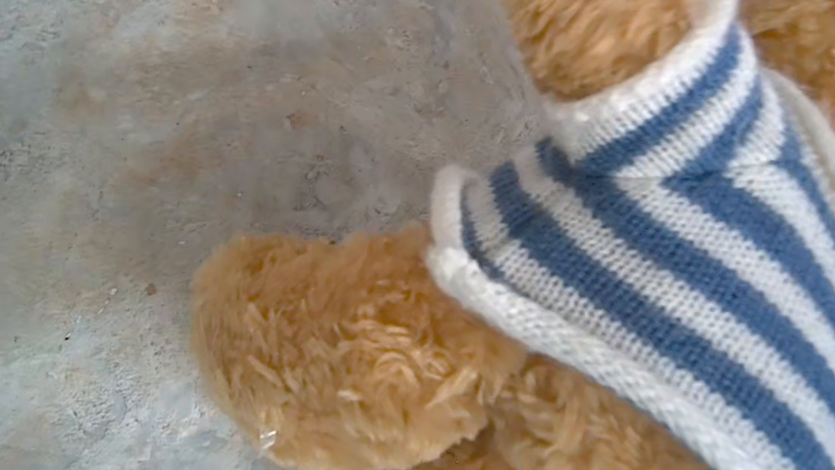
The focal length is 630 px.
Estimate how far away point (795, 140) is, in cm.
15.2
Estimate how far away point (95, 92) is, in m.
0.233
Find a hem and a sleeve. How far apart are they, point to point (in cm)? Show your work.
Hem: at (471, 281), depth ≈ 13.6 cm
Sleeve: at (658, 85), depth ≈ 13.2 cm
Difference across the image ≈ 5.5 cm
Depth difference = 13.6 - 13.2 = 0.4 cm
Total distance = sqrt(difference across the image^2 + depth difference^2) = sqrt(5.5^2 + 0.4^2) = 5.5 cm
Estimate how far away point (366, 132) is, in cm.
30.0
